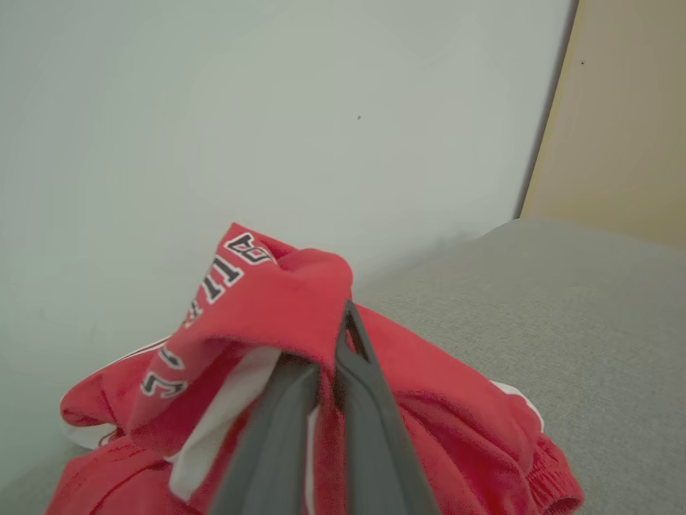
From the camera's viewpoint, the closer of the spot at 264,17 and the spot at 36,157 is the spot at 36,157.
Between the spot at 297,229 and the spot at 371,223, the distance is 15.2 cm.
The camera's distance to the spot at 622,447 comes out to 19.7 cm.
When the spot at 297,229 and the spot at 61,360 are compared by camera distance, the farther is the spot at 297,229.
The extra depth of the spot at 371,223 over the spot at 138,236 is 24.4 cm.
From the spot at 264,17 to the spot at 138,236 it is 24.0 cm.
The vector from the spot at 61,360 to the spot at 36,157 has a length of 18.7 cm.
